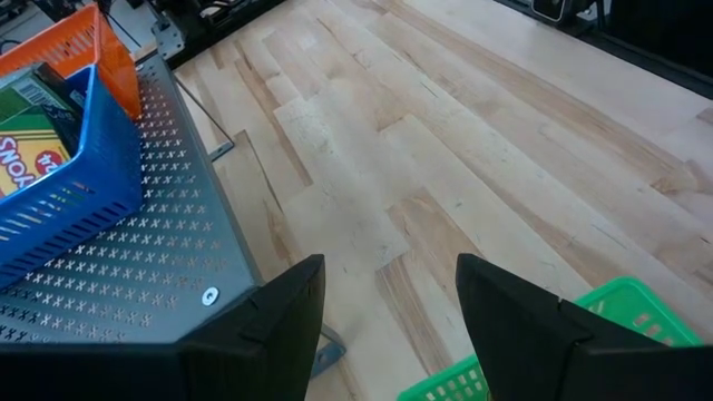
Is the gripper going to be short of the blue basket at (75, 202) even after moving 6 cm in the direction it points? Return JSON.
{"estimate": true}
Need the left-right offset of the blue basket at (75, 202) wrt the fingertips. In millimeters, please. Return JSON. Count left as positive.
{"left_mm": 175}
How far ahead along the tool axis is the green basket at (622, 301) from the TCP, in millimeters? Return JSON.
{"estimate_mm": 75}
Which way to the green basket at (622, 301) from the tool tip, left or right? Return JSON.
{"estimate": "right"}
